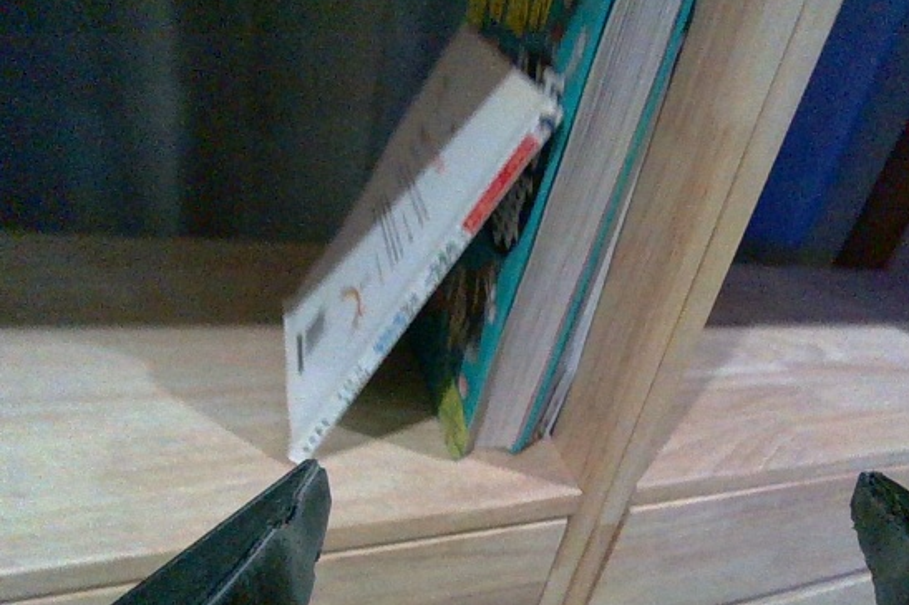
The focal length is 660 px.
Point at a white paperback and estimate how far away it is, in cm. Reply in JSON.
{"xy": [476, 123], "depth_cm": 29.4}
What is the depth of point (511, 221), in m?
0.30
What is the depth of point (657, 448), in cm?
40.1
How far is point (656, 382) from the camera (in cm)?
32.0
